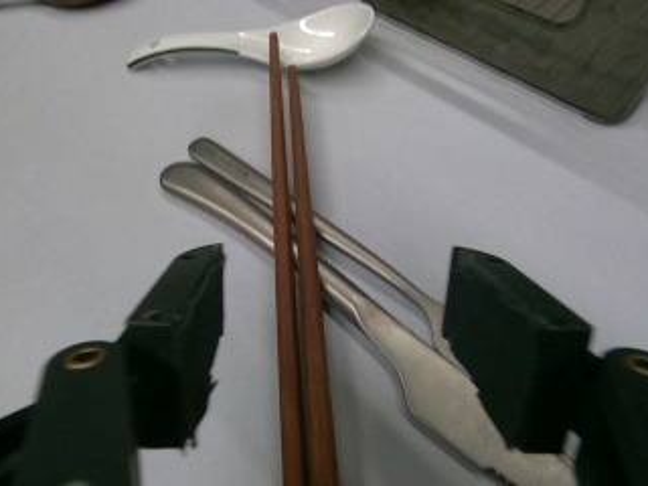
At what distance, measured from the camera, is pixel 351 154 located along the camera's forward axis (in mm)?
195

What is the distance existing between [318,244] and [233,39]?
0.126 m

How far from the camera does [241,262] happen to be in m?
0.169

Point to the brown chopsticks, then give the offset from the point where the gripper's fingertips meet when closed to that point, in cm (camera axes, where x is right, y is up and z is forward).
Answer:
(310,296), offset (-0.5, -1.0, 3.7)

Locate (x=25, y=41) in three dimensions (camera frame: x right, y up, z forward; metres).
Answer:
(-0.185, 0.125, 0.257)

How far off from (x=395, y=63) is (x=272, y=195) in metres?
0.102

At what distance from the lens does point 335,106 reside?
21.1 centimetres

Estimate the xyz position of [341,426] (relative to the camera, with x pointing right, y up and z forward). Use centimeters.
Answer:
(0.5, -5.7, 13.7)

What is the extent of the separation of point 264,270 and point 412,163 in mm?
79

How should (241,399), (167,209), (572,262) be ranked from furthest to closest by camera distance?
(167,209), (572,262), (241,399)

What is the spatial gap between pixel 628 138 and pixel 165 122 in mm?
207

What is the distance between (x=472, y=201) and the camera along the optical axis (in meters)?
0.179

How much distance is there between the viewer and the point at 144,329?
0.218 ft

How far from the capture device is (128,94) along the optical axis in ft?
0.739

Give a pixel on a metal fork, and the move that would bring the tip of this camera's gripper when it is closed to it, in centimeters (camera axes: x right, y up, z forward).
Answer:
(361, 256), offset (1.3, 0.4, 5.1)

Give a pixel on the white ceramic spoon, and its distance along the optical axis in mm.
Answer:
(268, 41), 223 mm

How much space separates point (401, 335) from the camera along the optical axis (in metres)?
0.147

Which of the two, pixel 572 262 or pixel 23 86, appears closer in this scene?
pixel 572 262

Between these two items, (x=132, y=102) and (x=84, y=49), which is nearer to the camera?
(x=132, y=102)

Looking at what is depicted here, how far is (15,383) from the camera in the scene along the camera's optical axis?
5.83 inches
